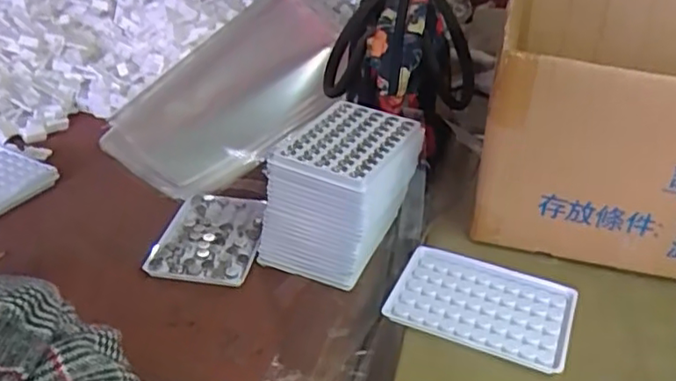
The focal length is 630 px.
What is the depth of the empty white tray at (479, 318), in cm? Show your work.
Edges: (398, 278), (569, 336)
Actual span ~ 13.9 cm
Span in the image = sqrt((569 - 398)**2 + (336 - 278)**2) = 181 px
Depth = focal length * actual span / span in the image = 630 * 13.9 / 181 = 48.4 cm
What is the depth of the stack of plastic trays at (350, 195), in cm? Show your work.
Edges: (360, 105), (306, 277)
Actual span ~ 16.4 cm
Span in the image = sqrt((360 - 306)**2 + (277 - 105)**2) = 180 px
Depth = focal length * actual span / span in the image = 630 * 16.4 / 180 = 57.4 cm
